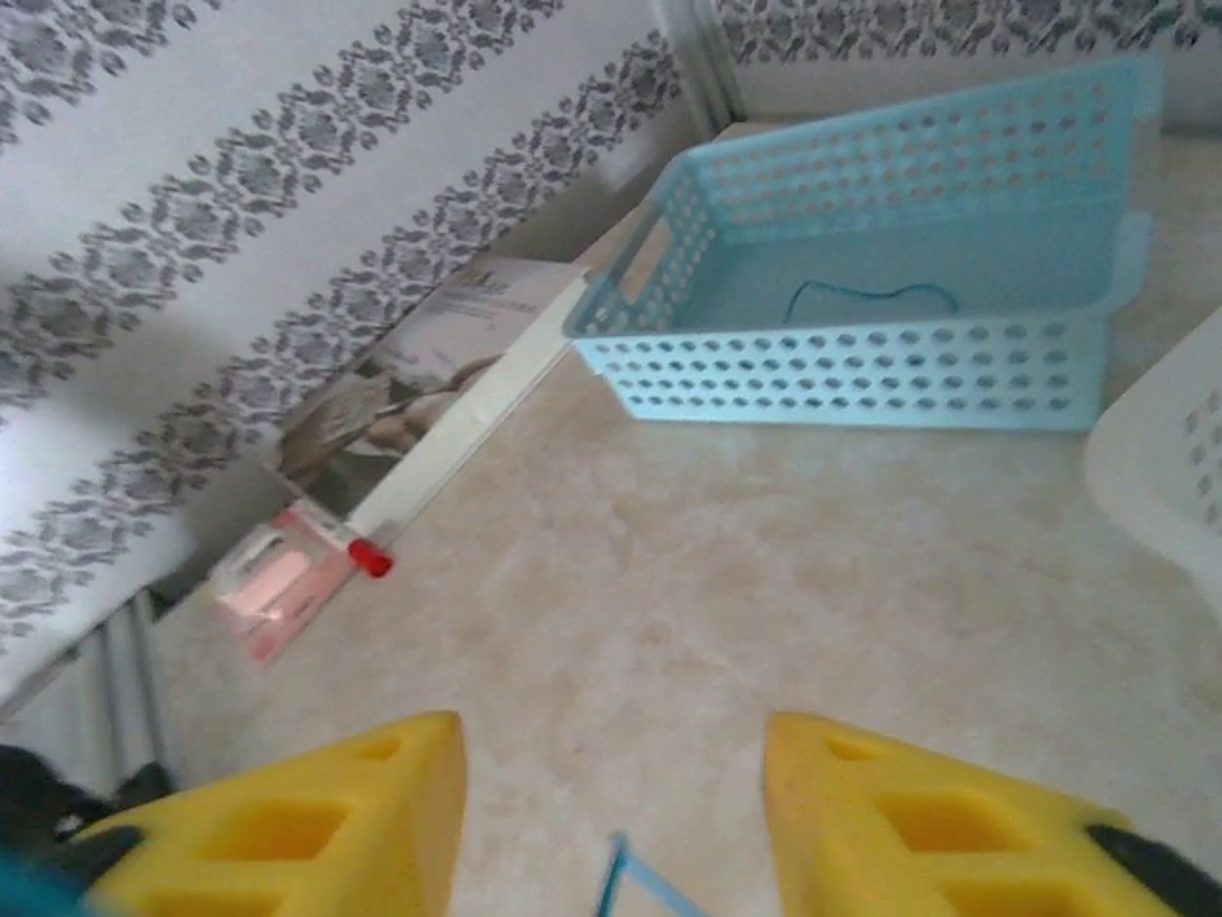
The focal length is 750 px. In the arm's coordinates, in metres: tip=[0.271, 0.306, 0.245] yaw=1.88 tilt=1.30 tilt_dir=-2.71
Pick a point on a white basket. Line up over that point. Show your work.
White basket: pixel (1156, 444)
Spot straight below the gripper: below the image
Gap right in the image ~ 0.128 m
Gap up in the image ~ 0.130 m
Image right, in the arm's axes = (cos(yaw), sin(yaw)) = (cos(1.88), sin(1.88)) = (-0.304, 0.953)
Image up, in the arm's axes = (-sin(yaw), cos(yaw)) = (-0.953, -0.304)
Move = gap right * image right + gap up * image up = 0.128 * (-0.304, 0.953) + 0.130 * (-0.953, -0.304) = (-0.163, 0.082) m
New position = tip + move = (0.271, 0.306) + (-0.163, 0.082) = (0.108, 0.388) m
Length of the move = sqrt((-0.163)**2 + 0.082**2) = 0.182 m
Lined up before moving (within 0.02 m)? 0.182 >= 0.02, so no
